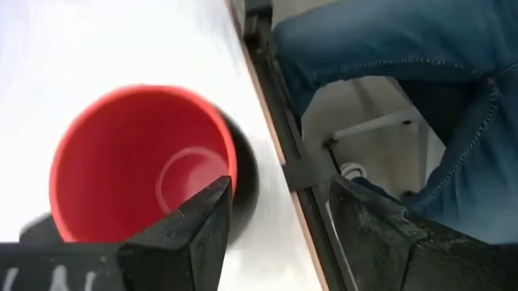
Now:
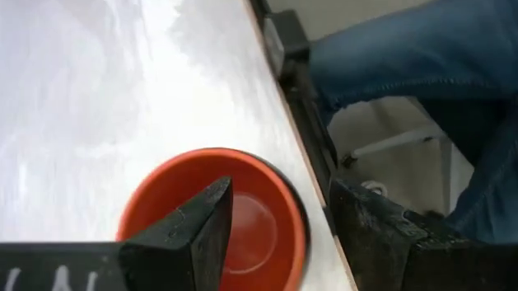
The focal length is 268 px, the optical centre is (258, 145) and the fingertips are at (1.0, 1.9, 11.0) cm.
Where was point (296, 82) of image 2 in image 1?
[260, 42]
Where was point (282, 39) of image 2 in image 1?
out of view
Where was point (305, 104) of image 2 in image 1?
[269, 64]
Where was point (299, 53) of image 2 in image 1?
[260, 10]
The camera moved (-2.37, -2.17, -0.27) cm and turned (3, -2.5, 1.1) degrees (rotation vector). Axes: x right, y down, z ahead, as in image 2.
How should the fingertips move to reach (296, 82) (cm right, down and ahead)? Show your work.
Match in image 1: (260, 42)
Lens distortion: small
Corrected for the turn = (260, 42) rotated by (-3, 2.5, -1.1) degrees = (270, 58)
Disparity in x = 270 − 296 = -26 px
Pixels from centre = 270 − 258 = 12 px
Depth = (focal length × move right − pixels from centre × move ahead) ÷ disparity = (268 × (-2.37) − 12 × (-0.27)) ÷ (-26) = (-635.16 − (-3.24)) ÷ (-26) = -631.92 ÷ (-26) = 24.3 cm
Right of the camera = (x − centre x) × depth ÷ focal length = (296 − 258) × 24.3 ÷ 268 = 3.4 cm
Down from the camera = (y − centre y) × depth ÷ focal length = (82 − 145) × 24.3 ÷ 268 = -5.7 cm
Offset = (right, down, depth) − fingertips = (3.4, -5.7, 24.3) − (1.0, 1.9, 11.0) = (2.4, -7.6, 13.3) cm
If I closed now, would that point be between the fingertips? no
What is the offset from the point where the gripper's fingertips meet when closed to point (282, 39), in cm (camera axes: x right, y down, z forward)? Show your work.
Match in image 1: out of view, so can't triangulate
Depth ≈ 22.5 cm
Right of the camera = (x − centre x) × depth ÷ focal length = (282 − 258) × 22.5 ÷ 268 = 2.0 cm
Down from the camera = (y − centre y) × depth ÷ focal length = (39 − 145) × 22.5 ÷ 268 = -8.9 cm
Offset = (right, down, depth) − fingertips = (2.0, -8.9, 22.5) − (1.0, 1.9, 11.0) = (1.0, -10.8, 11.5) cm
If I closed now, would that point be between the fingertips? no
